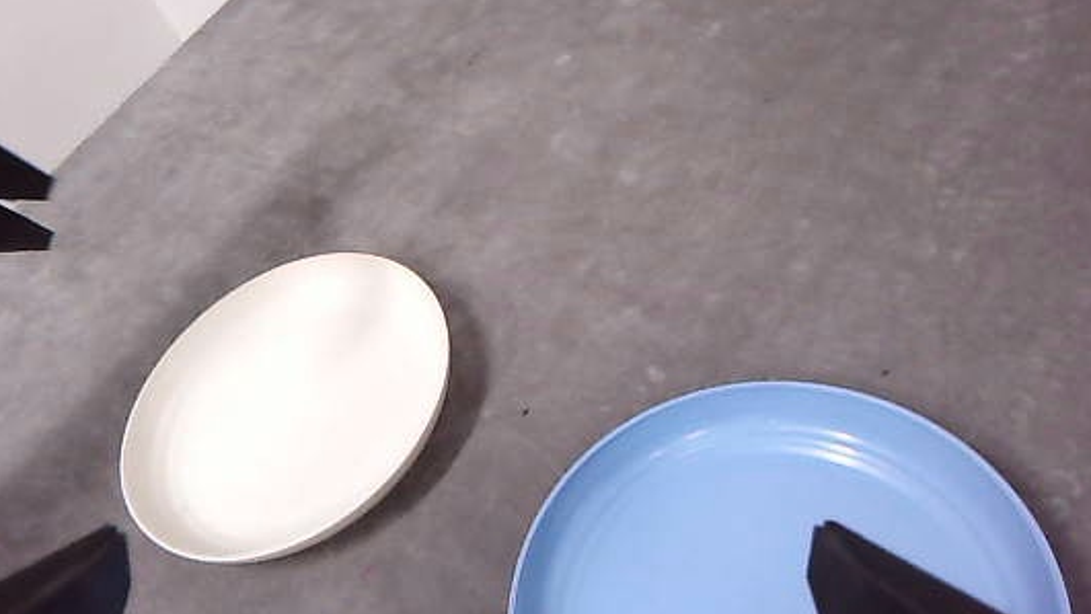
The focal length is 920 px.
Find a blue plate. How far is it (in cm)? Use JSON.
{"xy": [792, 604], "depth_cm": 36.2}
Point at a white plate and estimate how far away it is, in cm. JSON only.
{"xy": [290, 403], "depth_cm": 52.9}
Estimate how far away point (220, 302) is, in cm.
57.1
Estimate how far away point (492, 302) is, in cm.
52.3
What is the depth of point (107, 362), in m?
0.620
